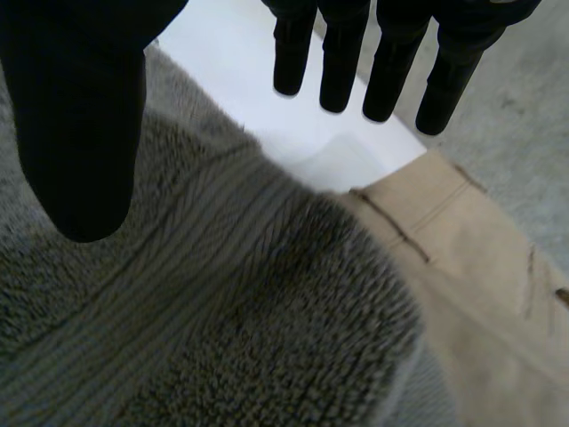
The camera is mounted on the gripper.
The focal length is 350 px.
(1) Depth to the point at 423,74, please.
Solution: 46.6 centimetres.
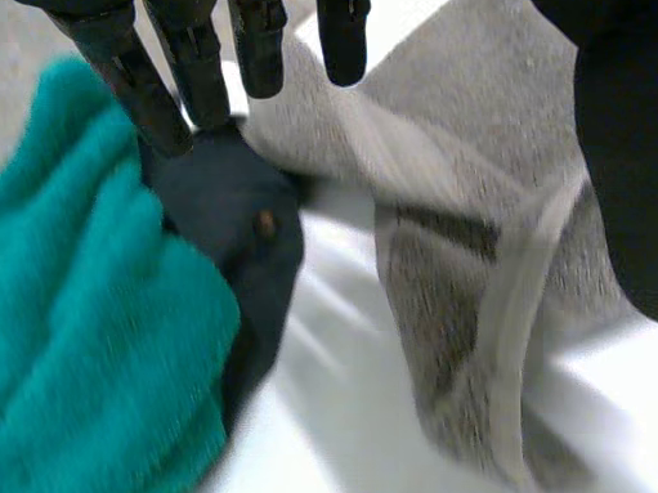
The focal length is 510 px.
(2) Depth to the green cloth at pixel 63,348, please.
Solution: 19.4 centimetres.
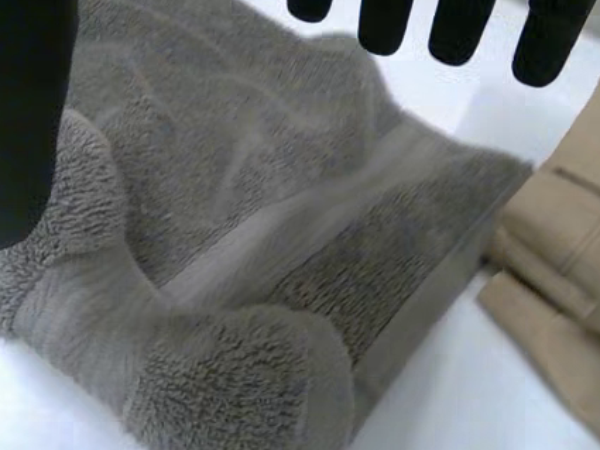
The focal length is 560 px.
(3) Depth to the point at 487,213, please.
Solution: 30.3 centimetres.
